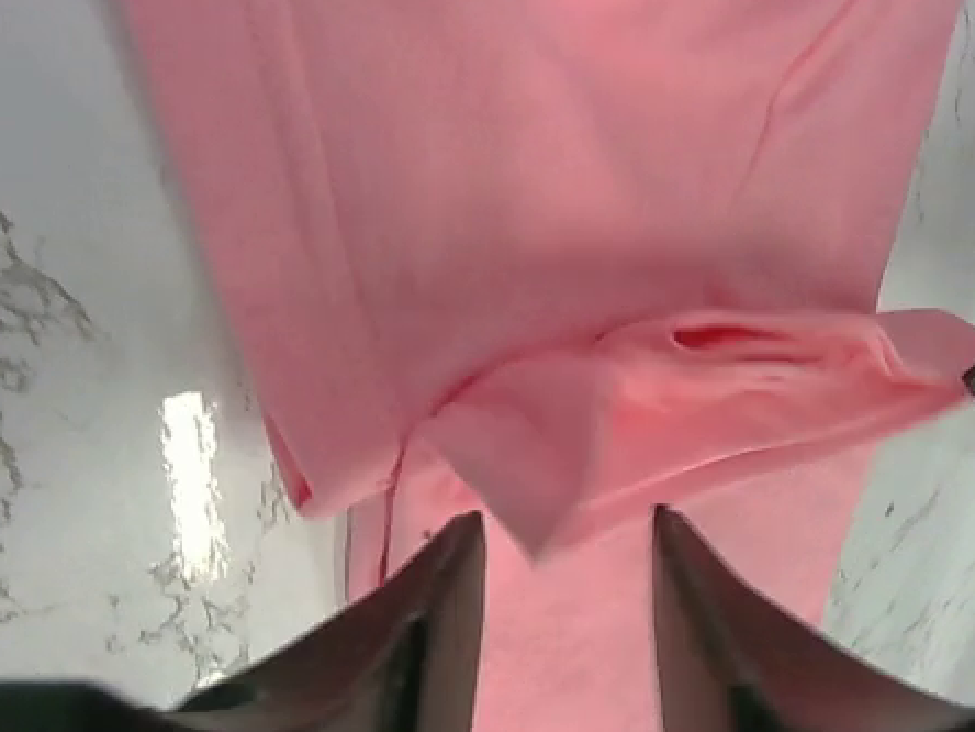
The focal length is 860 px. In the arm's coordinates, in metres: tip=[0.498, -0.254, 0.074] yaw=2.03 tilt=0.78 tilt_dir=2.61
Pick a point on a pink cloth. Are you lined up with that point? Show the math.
Pink cloth: pixel (543, 159)
Going straight down, the gripper lands at: (526, 496)
Offset right in the image: about 0.036 m
Offset up in the image: about 0.049 m
Image right, in the arm's axes = (cos(yaw), sin(yaw)) = (cos(2.03), sin(2.03)) = (-0.443, 0.896)
Image up, in the arm's axes = (-sin(yaw), cos(yaw)) = (-0.896, -0.443)
Move = offset right * image right + offset up * image up = 0.036 * (-0.443, 0.896) + 0.049 * (-0.896, -0.443) = (-0.060, 0.011) m
Target = tip + move = (0.498, -0.254) + (-0.060, 0.011) = (0.438, -0.243) m
Length of the move = sqrt((-0.060)^2 + 0.011^2) = 0.061 m
Lined up (within 0.02 m)? 0.061 >= 0.02, so no
